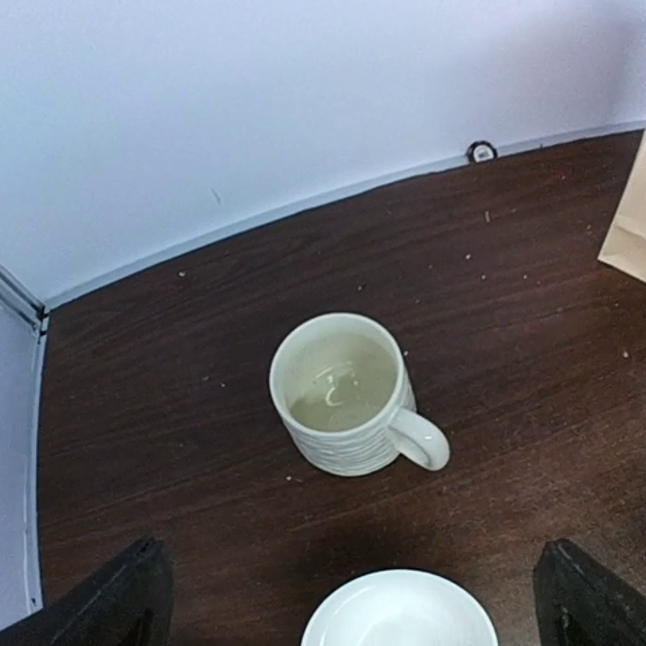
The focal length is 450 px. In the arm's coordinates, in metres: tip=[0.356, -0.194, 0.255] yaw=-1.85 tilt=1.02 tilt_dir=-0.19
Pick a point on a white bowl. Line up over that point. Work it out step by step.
White bowl: at (393, 606)
Where the gripper would land: (397, 590)
Gap right in the image ≈ -0.005 m
Gap up in the image ≈ -0.010 m
Image right, in the arm's axes = (cos(yaw), sin(yaw)) = (cos(-1.85), sin(-1.85)) = (-0.276, -0.961)
Image up, in the arm's axes = (-sin(yaw), cos(yaw)) = (0.961, -0.276)
Move = gap right * image right + gap up * image up = -0.005 * (-0.276, -0.961) + (-0.010) * (0.961, -0.276) = (-0.008, 0.008) m
Target = tip + move = (0.356, -0.194) + (-0.008, 0.008) = (0.348, -0.186) m
Length of the move = sqrt((-0.008)^2 + 0.008^2) = 0.011 m
Lined up already (within 0.02 m)? 0.011 < 0.02, so yes
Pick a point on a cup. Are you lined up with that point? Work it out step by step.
Cup: at (339, 380)
Where the gripper would land: (397, 590)
Gap right in the image ≈ -0.042 m
Gap up in the image ≈ 0.162 m
Image right, in the arm's axes = (cos(yaw), sin(yaw)) = (cos(-1.85), sin(-1.85)) = (-0.276, -0.961)
Image up, in the arm's axes = (-sin(yaw), cos(yaw)) = (0.961, -0.276)
Move = gap right * image right + gap up * image up = -0.042 * (-0.276, -0.961) + 0.162 * (0.961, -0.276) = (0.167, -0.004) m
Target = tip + move = (0.356, -0.194) + (0.167, -0.004) = (0.523, -0.198) m
Length of the move = sqrt(0.167^2 + (-0.004)^2) = 0.167 m
Lined up (within 0.02 m)? 0.167 >= 0.02, so no
